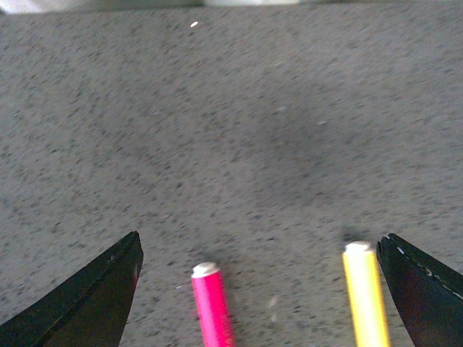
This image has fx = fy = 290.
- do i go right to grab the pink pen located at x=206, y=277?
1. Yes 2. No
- 2. No
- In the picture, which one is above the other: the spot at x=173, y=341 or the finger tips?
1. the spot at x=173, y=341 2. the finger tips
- 2. the finger tips
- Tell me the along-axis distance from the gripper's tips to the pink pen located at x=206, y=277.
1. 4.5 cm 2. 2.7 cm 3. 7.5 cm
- 2. 2.7 cm
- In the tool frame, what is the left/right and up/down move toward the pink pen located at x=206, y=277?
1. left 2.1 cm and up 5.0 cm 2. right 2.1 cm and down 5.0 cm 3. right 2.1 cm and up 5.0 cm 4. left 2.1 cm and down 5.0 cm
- 4. left 2.1 cm and down 5.0 cm
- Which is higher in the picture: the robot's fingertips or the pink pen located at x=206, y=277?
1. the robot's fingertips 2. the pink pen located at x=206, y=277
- 1. the robot's fingertips
